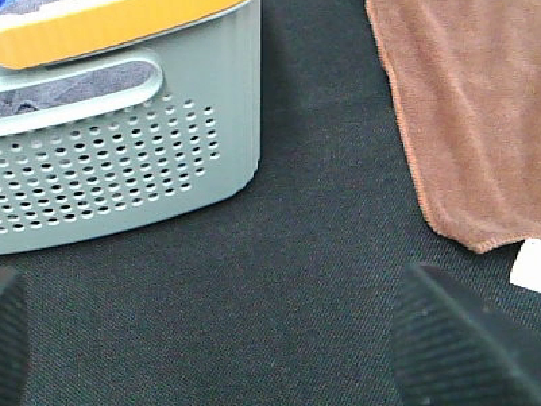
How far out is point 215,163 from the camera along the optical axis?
0.401m

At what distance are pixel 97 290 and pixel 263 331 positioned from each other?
0.104m

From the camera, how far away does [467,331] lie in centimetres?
9.8

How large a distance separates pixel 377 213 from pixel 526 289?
0.093m

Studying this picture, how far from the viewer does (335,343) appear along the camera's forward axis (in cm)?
38.7

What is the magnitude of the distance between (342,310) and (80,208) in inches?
6.47

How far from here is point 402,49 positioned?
1.704ft

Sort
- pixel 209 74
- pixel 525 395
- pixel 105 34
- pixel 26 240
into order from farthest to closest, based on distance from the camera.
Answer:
pixel 26 240, pixel 209 74, pixel 105 34, pixel 525 395

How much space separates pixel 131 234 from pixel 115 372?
9.0cm

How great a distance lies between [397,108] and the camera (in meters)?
0.483

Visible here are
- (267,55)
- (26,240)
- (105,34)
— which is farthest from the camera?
(267,55)

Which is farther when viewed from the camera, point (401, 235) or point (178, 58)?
point (401, 235)

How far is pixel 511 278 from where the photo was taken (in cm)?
40.8

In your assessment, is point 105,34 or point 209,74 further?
point 209,74

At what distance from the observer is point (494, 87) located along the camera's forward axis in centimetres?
49.4

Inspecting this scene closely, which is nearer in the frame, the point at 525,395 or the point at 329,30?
the point at 525,395

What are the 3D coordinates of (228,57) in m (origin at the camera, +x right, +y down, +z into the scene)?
(-0.021, -0.074, 0.333)

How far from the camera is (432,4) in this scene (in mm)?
549

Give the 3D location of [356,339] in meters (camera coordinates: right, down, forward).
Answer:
(0.047, 0.075, 0.388)

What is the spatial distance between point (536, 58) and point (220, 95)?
0.276m

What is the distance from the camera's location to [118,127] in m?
0.343

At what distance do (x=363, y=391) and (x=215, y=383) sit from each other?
0.259ft

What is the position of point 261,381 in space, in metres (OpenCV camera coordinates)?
(-0.006, 0.096, 0.375)
